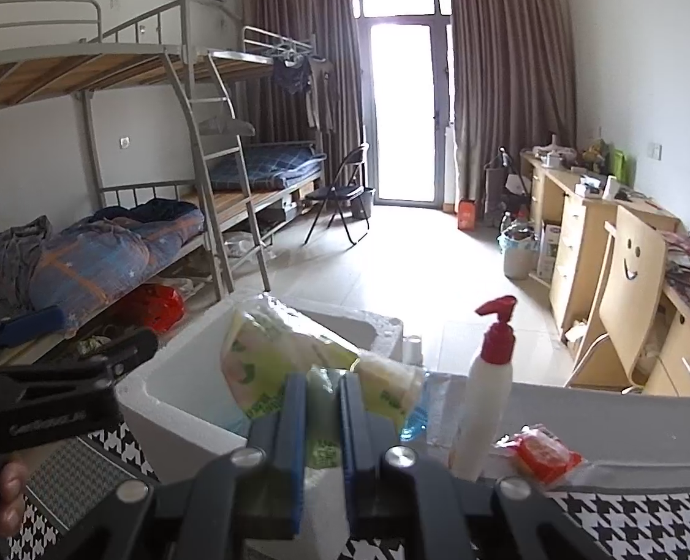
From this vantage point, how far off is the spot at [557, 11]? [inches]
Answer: Approximately 95.8 inches.
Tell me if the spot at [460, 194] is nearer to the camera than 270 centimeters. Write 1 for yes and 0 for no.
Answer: 0
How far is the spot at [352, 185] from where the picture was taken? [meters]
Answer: Approximately 3.210 meters.
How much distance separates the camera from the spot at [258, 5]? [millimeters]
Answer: Approximately 3186 millimeters.
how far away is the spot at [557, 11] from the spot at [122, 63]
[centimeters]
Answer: Approximately 359.9 centimeters.
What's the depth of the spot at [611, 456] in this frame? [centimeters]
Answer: Approximately 32.0 centimeters.
